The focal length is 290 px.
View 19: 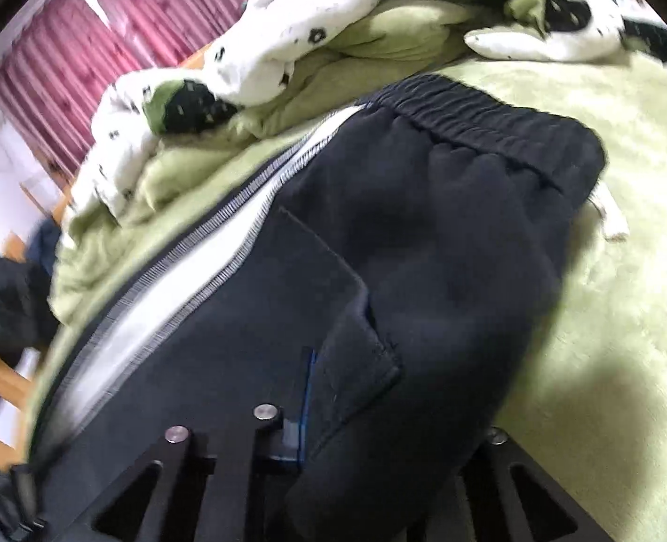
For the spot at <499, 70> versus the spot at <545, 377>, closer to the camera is the spot at <545, 377>.
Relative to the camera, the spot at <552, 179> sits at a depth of 11 cm.
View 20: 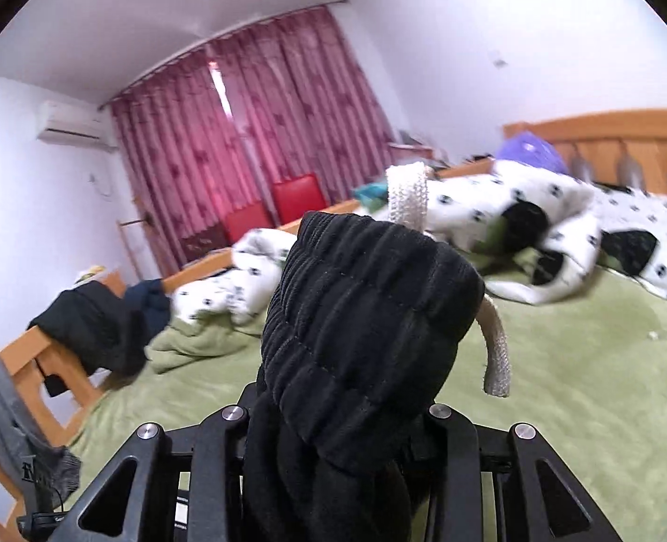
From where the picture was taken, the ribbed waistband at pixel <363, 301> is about 7 cm away.
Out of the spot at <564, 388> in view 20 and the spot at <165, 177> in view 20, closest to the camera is the spot at <564, 388> in view 20.
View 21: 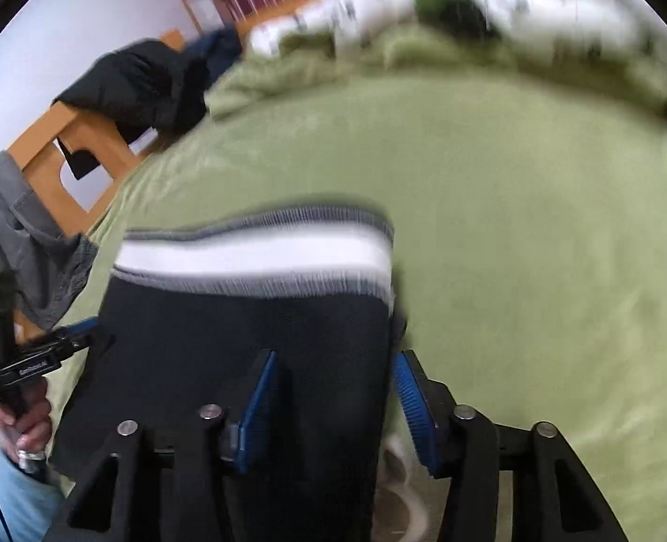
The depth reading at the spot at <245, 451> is 6 cm.
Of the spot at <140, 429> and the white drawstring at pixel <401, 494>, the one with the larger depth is the white drawstring at pixel <401, 494>.
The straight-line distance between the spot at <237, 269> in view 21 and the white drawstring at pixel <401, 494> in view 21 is 17 cm.
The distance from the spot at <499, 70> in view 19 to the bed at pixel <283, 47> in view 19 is 27 cm.
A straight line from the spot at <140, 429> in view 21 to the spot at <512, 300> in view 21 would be 20 cm long.
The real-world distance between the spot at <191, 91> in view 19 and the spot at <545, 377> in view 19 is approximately 55 cm.
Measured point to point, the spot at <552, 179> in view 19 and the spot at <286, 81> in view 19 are 37 cm apart.
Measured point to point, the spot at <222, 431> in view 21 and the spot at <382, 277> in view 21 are 11 cm apart.
